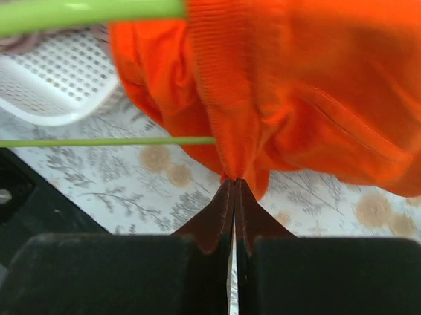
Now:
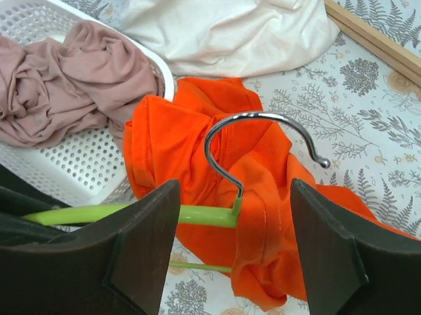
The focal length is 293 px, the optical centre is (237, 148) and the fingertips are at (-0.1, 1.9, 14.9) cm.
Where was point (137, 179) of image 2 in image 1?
[126, 74]
